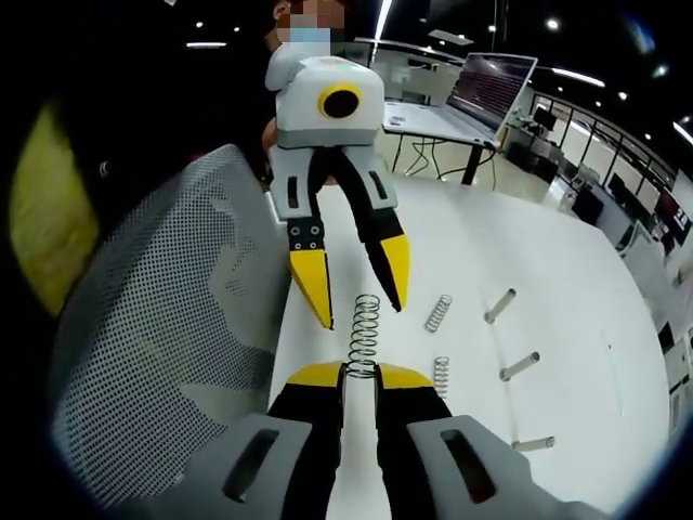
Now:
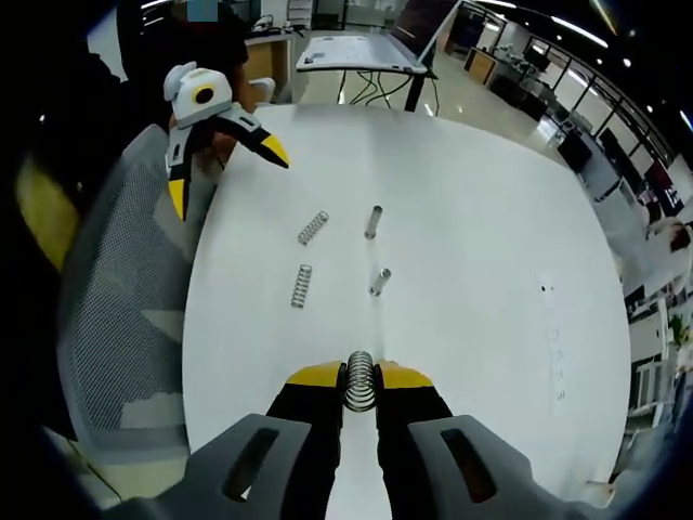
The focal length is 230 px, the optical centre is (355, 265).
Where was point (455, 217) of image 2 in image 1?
[542, 291]
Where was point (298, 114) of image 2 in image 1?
hidden
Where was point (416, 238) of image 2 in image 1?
[522, 317]
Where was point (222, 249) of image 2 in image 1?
[319, 331]
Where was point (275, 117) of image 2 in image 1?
hidden
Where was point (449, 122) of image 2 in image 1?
[503, 195]
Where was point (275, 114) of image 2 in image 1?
hidden
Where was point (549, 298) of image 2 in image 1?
[611, 351]
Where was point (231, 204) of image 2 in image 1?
hidden
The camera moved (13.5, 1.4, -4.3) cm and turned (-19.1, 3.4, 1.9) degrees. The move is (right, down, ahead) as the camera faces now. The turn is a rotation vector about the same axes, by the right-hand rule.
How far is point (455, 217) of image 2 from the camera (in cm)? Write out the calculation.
In image 1: (542, 291)
Lens distortion: too large to triangulate
Depth by eye ≈ 35.3 cm
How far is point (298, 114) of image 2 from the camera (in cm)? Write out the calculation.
In image 1: hidden, so can't triangulate
Depth by eye ≈ 43.4 cm
